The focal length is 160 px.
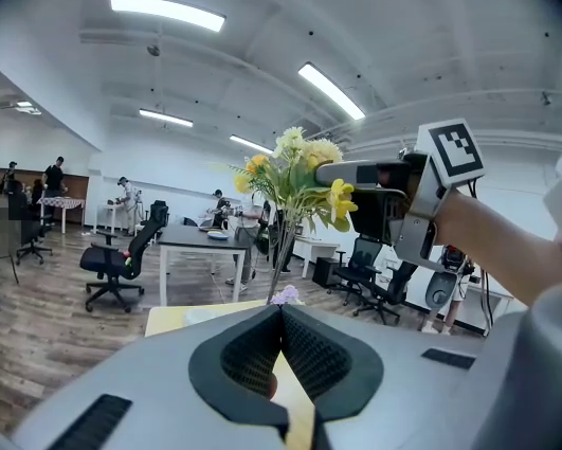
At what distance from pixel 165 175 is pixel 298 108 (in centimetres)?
436.3

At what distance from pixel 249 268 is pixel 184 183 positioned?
13.574 feet

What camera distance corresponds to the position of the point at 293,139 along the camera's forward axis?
0.189m

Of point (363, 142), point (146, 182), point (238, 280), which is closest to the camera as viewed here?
point (238, 280)

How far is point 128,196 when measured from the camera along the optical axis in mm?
3480

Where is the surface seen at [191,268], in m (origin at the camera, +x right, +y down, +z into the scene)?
(-1.663, 0.806, 2.688)

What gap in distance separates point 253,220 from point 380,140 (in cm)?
310.4

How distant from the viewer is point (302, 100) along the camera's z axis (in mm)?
3073

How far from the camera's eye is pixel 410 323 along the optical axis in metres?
1.941

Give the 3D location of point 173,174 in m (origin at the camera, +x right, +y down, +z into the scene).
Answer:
(-3.467, -1.650, 4.475)

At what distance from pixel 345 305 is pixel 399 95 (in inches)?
163.33

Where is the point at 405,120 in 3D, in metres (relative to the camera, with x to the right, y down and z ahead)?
(2.729, -2.287, 2.638)

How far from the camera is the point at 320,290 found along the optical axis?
2.907 metres

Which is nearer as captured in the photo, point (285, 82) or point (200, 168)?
point (285, 82)

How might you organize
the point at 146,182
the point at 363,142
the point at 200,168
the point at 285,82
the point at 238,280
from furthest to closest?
the point at 200,168, the point at 146,182, the point at 363,142, the point at 285,82, the point at 238,280

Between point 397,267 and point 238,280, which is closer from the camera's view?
point 238,280

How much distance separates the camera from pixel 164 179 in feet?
14.258

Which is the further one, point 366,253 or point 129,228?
point 129,228

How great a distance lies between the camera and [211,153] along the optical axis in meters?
5.073

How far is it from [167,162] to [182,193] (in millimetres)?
1112

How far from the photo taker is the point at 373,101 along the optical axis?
104.28 inches

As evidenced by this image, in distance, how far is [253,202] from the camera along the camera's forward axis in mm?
2155

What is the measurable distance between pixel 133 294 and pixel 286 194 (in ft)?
7.723
